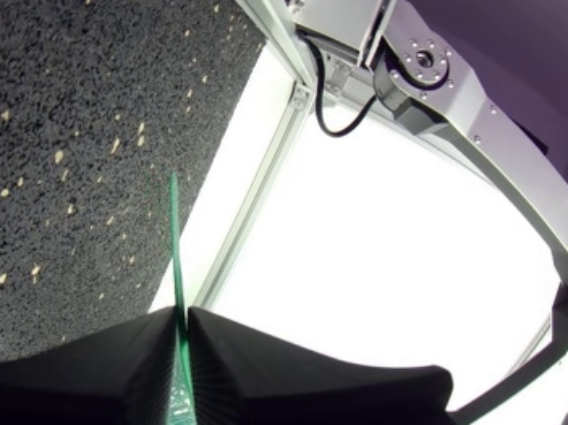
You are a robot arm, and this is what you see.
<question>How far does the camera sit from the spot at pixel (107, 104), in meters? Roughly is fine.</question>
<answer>Approx. 0.13 meters.</answer>
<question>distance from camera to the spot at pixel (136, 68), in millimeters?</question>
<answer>Approx. 142 millimeters.</answer>
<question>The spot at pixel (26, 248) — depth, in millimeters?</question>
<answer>Approx. 124 millimeters.</answer>
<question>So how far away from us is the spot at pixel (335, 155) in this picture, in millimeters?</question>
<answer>Approx. 689 millimeters.</answer>
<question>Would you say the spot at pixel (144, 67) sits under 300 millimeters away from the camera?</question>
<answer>Yes.</answer>
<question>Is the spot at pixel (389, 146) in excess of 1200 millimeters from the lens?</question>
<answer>No.</answer>
